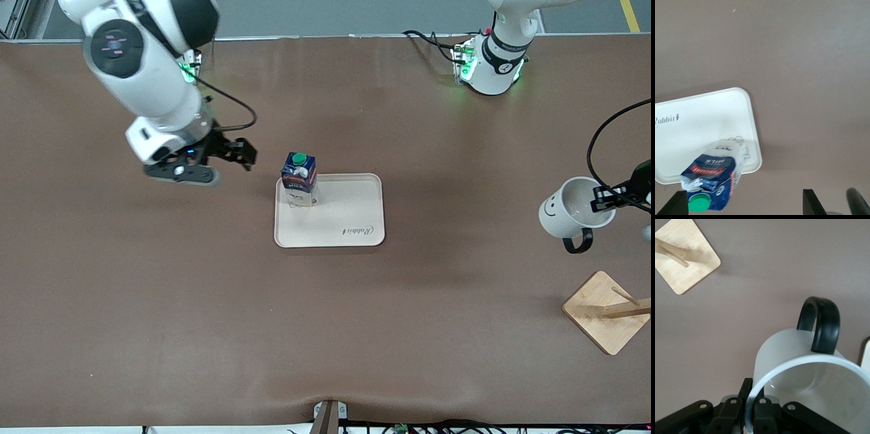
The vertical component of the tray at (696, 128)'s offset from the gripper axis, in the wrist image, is 4 mm up.
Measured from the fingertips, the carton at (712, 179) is 152 mm away.
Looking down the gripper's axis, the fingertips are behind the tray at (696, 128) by 329 mm.
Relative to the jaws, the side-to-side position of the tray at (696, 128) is 140 mm left.
